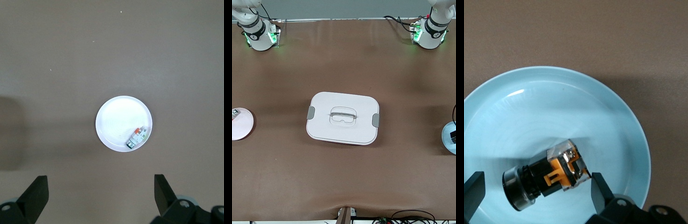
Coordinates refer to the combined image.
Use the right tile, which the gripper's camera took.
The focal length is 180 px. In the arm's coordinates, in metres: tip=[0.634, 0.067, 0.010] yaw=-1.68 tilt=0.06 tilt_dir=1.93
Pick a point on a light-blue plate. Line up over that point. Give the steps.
Light-blue plate: pixel (492, 122)
Going straight down, the gripper lands at: (538, 182)
Offset right in the image ≈ -0.042 m
Offset up in the image ≈ 0.055 m
Image right, in the arm's axes = (cos(yaw), sin(yaw)) = (cos(-1.68), sin(-1.68)) = (-0.109, -0.994)
Image up, in the arm's axes = (-sin(yaw), cos(yaw)) = (0.994, -0.109)
Move = offset right * image right + offset up * image up = -0.042 * (-0.109, -0.994) + 0.055 * (0.994, -0.109) = (0.059, 0.036) m
New position = tip + move = (0.634, 0.067) + (0.059, 0.036) = (0.693, 0.103) m
Length of the move = sqrt(0.059^2 + 0.036^2) = 0.069 m
Lined up before the move (within 0.02 m)? 0.069 >= 0.02, so no
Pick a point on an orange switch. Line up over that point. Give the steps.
Orange switch: pixel (546, 173)
Going straight down, the gripper lands at: (538, 182)
Offset right in the image ≈ 0.009 m
Offset up in the image ≈ 0.015 m
Image right, in the arm's axes = (cos(yaw), sin(yaw)) = (cos(-1.68), sin(-1.68)) = (-0.109, -0.994)
Image up, in the arm's axes = (-sin(yaw), cos(yaw)) = (0.994, -0.109)
Move = offset right * image right + offset up * image up = 0.009 * (-0.109, -0.994) + 0.015 * (0.994, -0.109) = (0.014, -0.011) m
New position = tip + move = (0.634, 0.067) + (0.014, -0.011) = (0.648, 0.056) m
Length of the move = sqrt(0.014^2 + (-0.011)^2) = 0.018 m
Lined up before the move (within 0.02 m)? 0.018 < 0.02, so yes
